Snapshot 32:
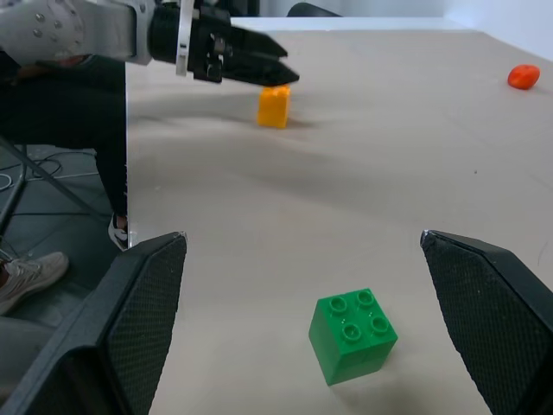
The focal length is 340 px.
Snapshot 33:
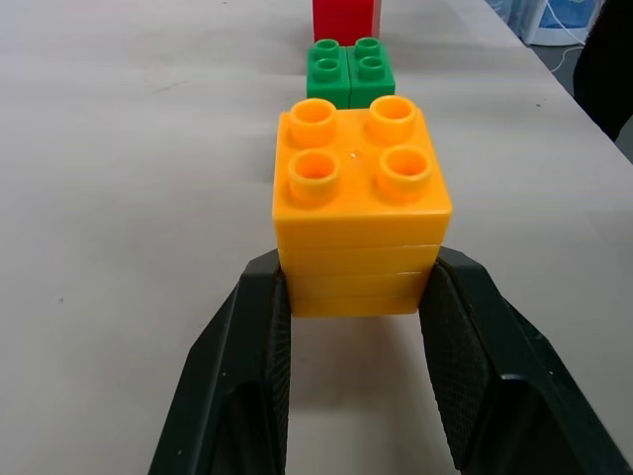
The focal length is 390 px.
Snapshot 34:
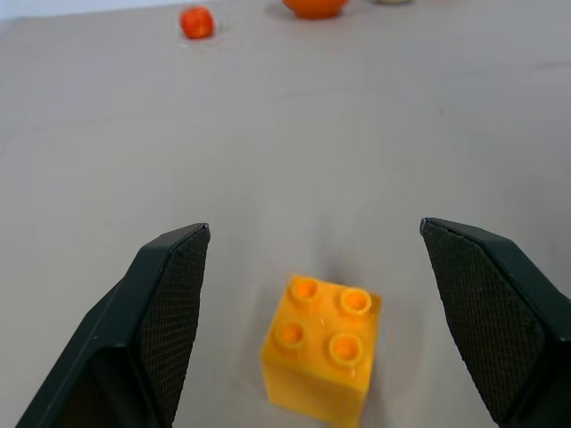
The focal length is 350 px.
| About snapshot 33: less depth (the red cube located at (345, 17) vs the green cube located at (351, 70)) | green cube |
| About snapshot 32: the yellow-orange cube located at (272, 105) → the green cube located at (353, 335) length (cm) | 26.1 |
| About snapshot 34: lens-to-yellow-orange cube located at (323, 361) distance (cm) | 11.3 |
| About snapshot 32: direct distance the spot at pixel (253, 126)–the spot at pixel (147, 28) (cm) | 13.5 |
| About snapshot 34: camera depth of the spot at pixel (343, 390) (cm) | 11.0 |
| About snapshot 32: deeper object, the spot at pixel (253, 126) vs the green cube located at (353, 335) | spot at pixel (253, 126) |
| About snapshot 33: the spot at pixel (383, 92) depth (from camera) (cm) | 14.3 |
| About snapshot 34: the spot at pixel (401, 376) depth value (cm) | 13.6 |
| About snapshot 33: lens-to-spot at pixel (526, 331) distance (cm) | 6.4 |
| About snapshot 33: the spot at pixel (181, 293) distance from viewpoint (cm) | 11.8 |
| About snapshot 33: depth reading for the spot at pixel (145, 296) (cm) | 11.9 |
